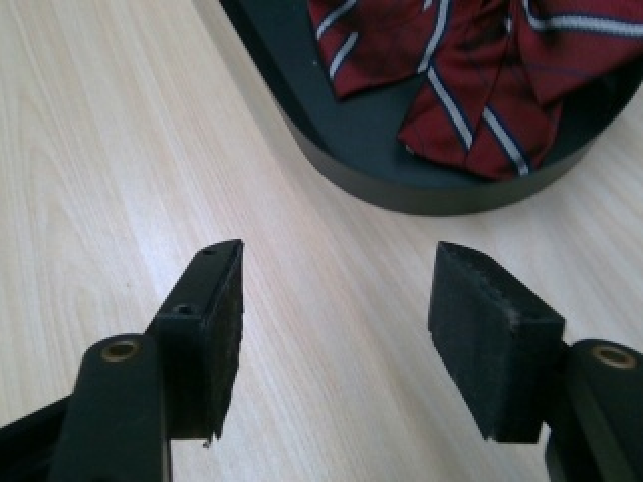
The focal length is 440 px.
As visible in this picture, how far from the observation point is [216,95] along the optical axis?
0.752ft

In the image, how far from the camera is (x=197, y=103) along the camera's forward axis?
229 millimetres

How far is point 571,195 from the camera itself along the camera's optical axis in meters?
0.187

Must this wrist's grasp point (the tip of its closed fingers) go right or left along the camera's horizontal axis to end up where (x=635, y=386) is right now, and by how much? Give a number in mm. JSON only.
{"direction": "right", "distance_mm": 41}

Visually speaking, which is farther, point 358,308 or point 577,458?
point 358,308

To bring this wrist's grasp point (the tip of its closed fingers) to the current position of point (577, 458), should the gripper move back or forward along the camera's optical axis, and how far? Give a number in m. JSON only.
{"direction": "back", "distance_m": 0.049}

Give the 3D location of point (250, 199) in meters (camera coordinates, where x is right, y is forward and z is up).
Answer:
(-0.034, 0.207, 0.020)

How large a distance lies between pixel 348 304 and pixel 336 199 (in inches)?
1.89

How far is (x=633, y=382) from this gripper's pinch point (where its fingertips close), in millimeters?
66

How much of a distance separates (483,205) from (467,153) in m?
0.025

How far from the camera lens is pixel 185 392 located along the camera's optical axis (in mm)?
72

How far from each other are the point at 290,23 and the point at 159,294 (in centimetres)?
15.7

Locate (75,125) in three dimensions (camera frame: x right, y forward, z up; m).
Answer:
(-0.139, 0.237, 0.065)

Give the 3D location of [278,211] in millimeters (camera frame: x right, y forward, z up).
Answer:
(-20, 203, 14)

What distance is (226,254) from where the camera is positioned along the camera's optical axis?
9.3 cm

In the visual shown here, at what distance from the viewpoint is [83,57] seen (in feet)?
0.828

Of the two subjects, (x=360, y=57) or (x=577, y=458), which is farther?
(x=360, y=57)

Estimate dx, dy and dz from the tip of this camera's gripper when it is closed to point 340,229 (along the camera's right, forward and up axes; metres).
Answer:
(0.006, 0.083, 0.011)

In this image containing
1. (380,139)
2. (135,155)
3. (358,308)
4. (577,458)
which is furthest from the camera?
(135,155)

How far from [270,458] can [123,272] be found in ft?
0.358

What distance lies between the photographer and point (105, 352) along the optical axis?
0.065 meters

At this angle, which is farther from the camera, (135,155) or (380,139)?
(135,155)

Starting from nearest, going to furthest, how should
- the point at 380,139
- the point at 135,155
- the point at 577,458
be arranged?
the point at 577,458 < the point at 380,139 < the point at 135,155

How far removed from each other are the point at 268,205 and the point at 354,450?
0.363 ft

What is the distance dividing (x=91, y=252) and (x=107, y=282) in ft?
0.064

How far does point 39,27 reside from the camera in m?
0.266

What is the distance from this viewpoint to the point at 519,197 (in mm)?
184
